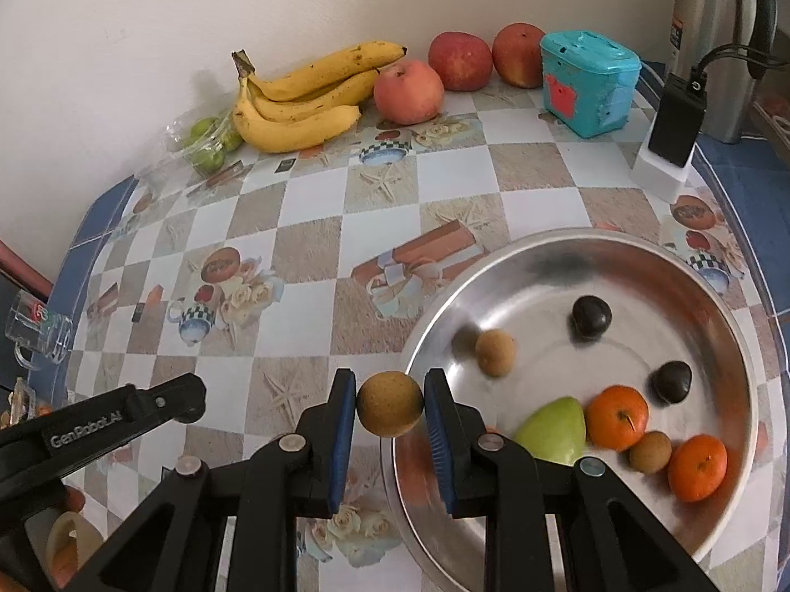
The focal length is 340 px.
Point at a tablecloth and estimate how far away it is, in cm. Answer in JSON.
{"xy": [310, 243], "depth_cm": 28.6}
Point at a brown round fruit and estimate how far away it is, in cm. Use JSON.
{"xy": [391, 404], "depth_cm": 11.7}
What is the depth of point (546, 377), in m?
0.188
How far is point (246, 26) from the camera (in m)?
0.331
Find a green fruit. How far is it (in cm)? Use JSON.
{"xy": [554, 435], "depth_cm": 14.2}
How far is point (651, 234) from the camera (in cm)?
20.3
